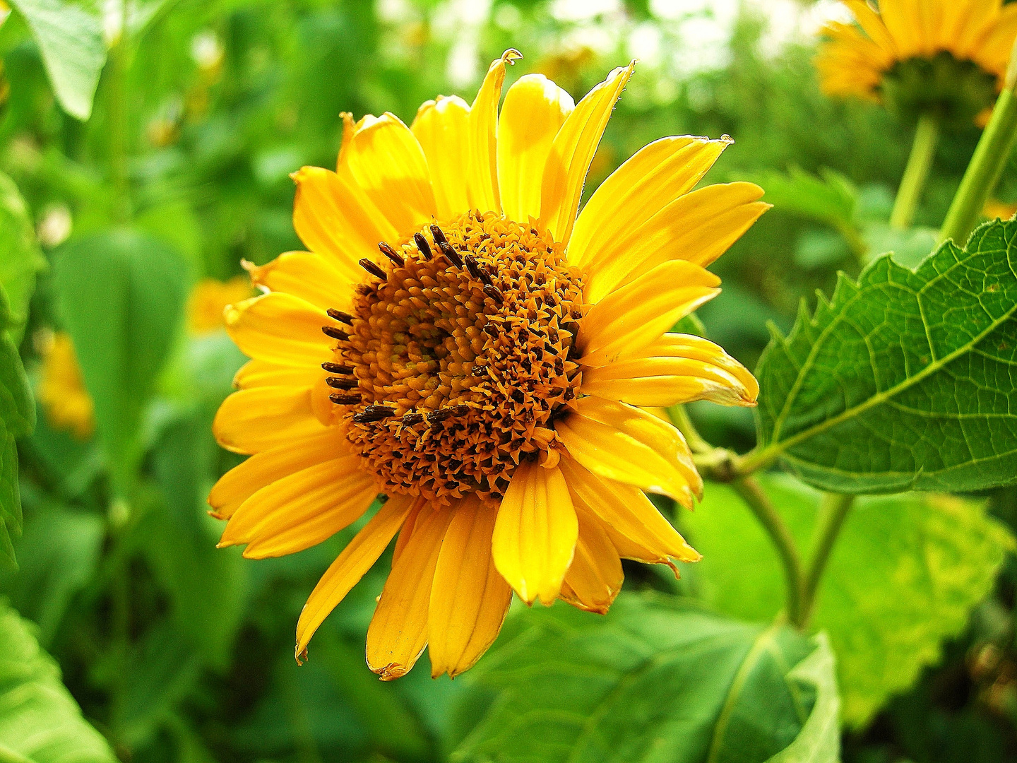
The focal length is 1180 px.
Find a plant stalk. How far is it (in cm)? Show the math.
Position in the image: (778, 541)
Edges: (750, 477), (804, 626)
Apparent span = sqrt((804 - 750)^2 + (626 - 477)^2) = 158 px
Real span: about 1.9 cm
Depth = focal length * real span / apparent span = 1180 * 1.9 / 158 = 14.2 cm
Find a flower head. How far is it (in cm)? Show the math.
Position in the image: (479, 367)
Edges: (301, 651), (631, 71)
Apparent span = sqrt((631 - 301)^2 + (651 - 71)^2) = 667 px
Real span: about 7.2 cm
Depth = focal length * real span / apparent span = 1180 * 7.2 / 667 = 12.7 cm
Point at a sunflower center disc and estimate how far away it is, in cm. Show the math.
Position in the image: (462, 357)
Edges: (409, 494), (510, 221)
Apparent span = sqrt((510 - 409)^2 + (494 - 221)^2) = 291 px
Real span: about 3.2 cm
Depth = focal length * real span / apparent span = 1180 * 3.2 / 291 = 13.0 cm
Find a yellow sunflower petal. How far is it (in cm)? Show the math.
Position in the image: (577, 155)
Edges: (546, 228), (633, 61)
Apparent span = sqrt((633 - 546)^2 + (228 - 61)^2) = 188 px
Real span: about 2.0 cm
Depth = focal length * real span / apparent span = 1180 * 2.0 / 188 = 12.6 cm
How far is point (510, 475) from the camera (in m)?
0.125
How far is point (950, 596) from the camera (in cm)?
17.3
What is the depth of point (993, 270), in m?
0.118
